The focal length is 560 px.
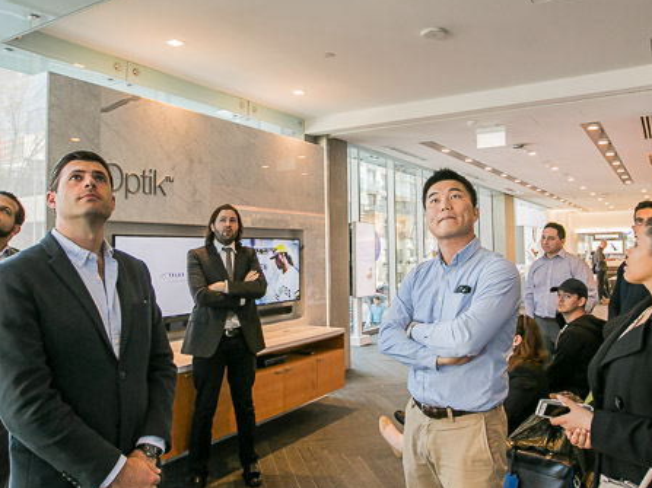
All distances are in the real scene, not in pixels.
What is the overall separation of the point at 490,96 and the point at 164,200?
11.4 feet

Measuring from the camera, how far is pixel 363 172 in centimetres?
980

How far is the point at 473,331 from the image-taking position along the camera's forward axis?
1.93 metres

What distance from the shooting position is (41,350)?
1.57 m

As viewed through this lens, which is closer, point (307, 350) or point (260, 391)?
point (260, 391)

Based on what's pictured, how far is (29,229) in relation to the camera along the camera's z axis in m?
3.96

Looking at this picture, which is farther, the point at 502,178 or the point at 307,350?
the point at 502,178

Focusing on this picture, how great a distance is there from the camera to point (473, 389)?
199 cm

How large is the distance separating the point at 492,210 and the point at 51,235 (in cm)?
1451

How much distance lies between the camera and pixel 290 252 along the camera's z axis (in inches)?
242

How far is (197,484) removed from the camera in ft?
12.3

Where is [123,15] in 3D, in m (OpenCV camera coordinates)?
(-1.44, -1.63, 3.94)

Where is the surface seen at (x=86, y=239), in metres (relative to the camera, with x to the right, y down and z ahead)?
(-0.76, -0.02, 1.80)

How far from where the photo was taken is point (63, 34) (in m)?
4.34

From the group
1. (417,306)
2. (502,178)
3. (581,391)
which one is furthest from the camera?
(502,178)

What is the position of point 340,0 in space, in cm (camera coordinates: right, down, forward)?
(10, -163, 363)

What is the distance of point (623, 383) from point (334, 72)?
412cm

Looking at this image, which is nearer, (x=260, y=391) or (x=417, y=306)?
(x=417, y=306)

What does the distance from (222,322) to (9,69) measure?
2.68 metres

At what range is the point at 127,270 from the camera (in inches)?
75.4

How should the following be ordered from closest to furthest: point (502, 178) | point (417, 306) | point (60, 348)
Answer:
point (60, 348)
point (417, 306)
point (502, 178)

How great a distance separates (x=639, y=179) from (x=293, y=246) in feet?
33.0

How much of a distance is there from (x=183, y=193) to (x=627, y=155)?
7746 millimetres
